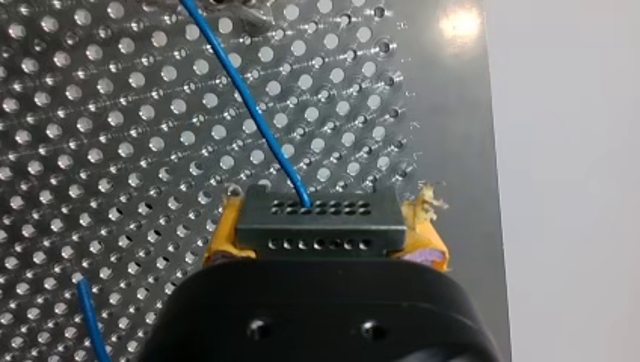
Operator: please estimate depth for point 565,61
Robot: Roughly 11.5 in.
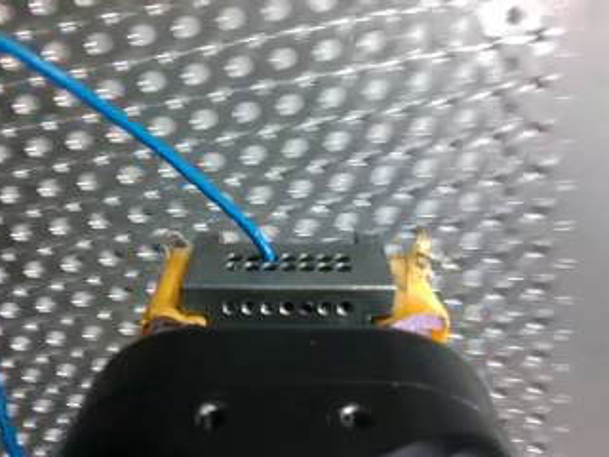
Operator: please estimate depth for point 174,65
Robot: Roughly 10.1 in.
